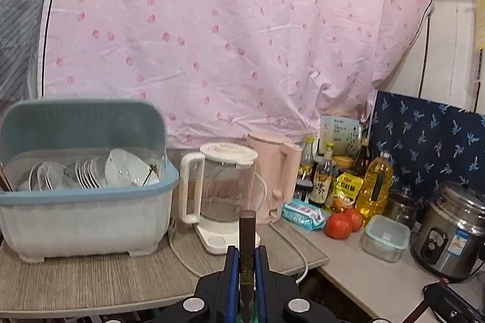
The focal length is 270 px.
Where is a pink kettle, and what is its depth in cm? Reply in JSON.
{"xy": [278, 153], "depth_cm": 68.6}
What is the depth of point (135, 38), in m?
0.56
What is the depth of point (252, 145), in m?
0.71
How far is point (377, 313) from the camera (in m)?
0.50
